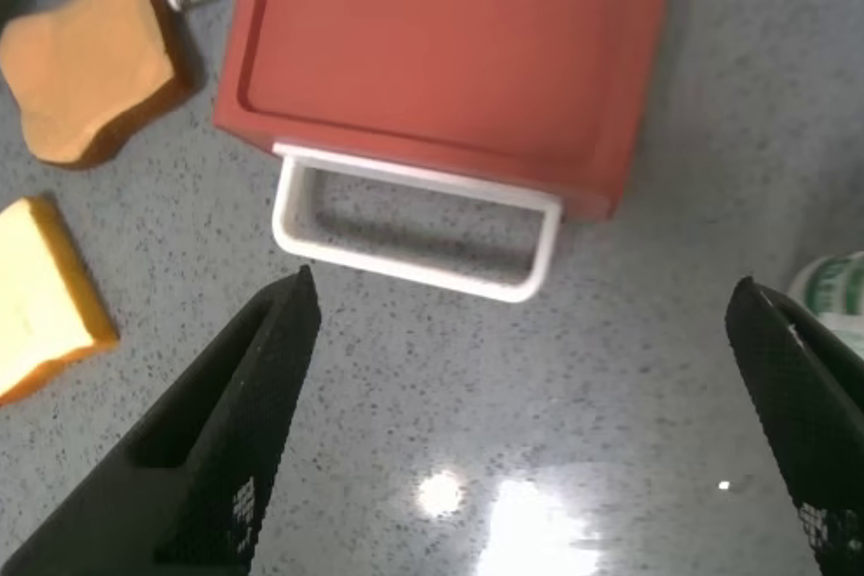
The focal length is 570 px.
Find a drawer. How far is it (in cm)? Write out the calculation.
Location: (449, 79)
Opposite edges: (232, 27), (641, 111)
Span in the image = √((641 − 232)² + (111 − 27)²) = 418 px
Physical span ≈ 19.4 cm
Distance from the camera = focal length × physical span / span in the image = 570 × 19.4 / 418 = 26.5 cm
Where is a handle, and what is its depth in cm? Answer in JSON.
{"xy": [418, 271], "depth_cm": 28.5}
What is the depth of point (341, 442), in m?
0.341
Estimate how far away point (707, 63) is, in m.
0.303
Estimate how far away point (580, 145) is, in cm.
24.1
